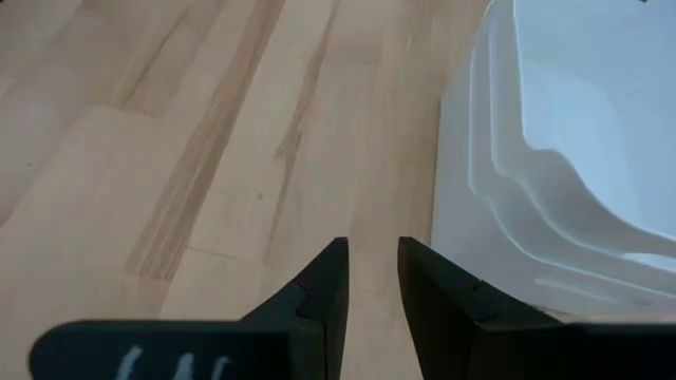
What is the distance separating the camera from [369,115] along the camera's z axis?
0.875 ft

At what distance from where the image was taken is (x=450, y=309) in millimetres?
67

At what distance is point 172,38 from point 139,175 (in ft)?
0.392

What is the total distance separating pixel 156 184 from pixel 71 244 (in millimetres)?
53

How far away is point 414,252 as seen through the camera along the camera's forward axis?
91 millimetres

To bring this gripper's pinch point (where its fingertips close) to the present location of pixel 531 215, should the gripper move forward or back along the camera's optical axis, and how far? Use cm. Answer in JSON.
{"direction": "forward", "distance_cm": 3.0}

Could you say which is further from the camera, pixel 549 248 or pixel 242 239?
pixel 242 239

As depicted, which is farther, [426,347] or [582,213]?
[582,213]

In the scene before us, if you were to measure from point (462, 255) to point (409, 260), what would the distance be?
0.359 feet

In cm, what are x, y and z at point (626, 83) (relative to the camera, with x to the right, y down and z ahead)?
(22.9, -8.7, 27.1)

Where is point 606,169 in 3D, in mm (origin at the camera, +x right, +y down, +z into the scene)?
(205, -18, 260)

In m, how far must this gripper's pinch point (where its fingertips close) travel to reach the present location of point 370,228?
0.116

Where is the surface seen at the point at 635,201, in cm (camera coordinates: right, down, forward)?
(21.4, 0.6, 24.6)

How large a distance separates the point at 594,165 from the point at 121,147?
0.335 meters

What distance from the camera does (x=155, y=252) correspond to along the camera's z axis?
0.625 feet

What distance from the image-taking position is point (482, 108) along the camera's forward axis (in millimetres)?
193

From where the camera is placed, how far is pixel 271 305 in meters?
0.063

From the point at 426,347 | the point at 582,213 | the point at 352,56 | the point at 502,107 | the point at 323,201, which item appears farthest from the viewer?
the point at 352,56

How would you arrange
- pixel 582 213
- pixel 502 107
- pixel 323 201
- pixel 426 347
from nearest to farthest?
pixel 426 347, pixel 582 213, pixel 502 107, pixel 323 201

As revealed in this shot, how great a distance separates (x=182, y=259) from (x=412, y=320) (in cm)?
14.8

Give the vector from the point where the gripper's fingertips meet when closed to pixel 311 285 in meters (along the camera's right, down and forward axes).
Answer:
(-0.016, 0.001, -0.037)

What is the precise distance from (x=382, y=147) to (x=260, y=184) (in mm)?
94

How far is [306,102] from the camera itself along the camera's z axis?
259mm

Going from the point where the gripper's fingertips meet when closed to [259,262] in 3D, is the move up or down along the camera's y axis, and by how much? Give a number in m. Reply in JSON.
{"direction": "down", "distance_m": 0.022}

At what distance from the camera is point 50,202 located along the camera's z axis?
7.51 inches

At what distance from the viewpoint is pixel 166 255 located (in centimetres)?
19.1

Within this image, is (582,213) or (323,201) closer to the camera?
(582,213)
